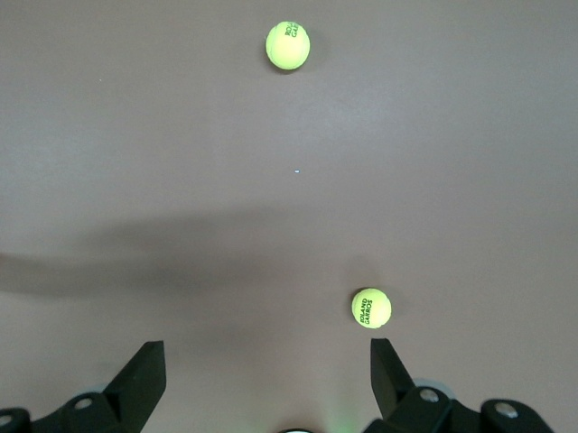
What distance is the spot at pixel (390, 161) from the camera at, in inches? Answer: About 24.0 inches.
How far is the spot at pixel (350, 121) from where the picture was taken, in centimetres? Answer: Roughly 59.7 centimetres.
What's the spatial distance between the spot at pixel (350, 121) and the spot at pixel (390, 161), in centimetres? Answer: That's roughly 9.9 centimetres.
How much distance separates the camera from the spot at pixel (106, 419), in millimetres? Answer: Roughly 97 millimetres.
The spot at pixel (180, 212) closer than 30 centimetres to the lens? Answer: nope
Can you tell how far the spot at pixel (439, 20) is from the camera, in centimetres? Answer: The camera is 56.8 centimetres from the spot at pixel (439, 20).
